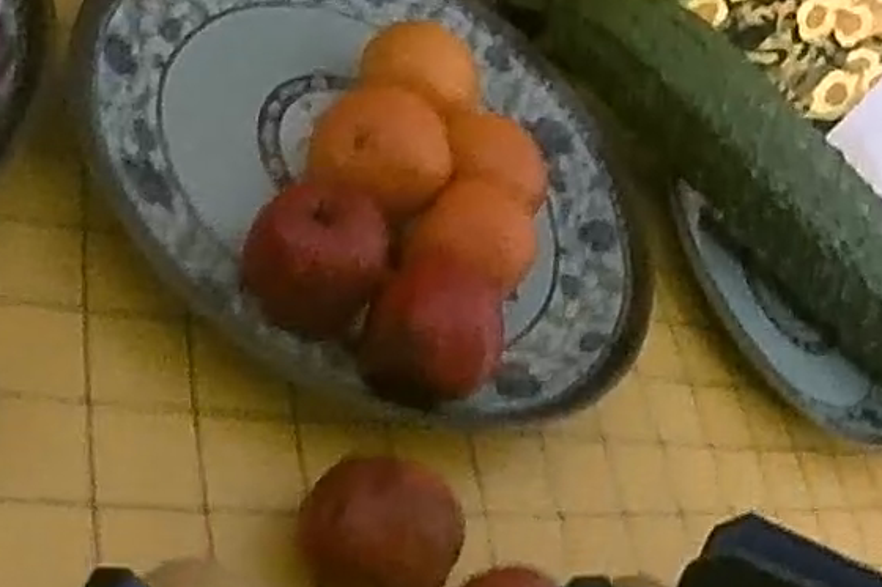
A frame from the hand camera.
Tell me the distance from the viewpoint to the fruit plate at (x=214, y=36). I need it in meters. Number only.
0.262

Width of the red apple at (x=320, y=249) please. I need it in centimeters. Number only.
3.0

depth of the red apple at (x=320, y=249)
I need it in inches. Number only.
8.0

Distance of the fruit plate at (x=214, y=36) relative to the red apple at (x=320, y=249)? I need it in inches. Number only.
3.7

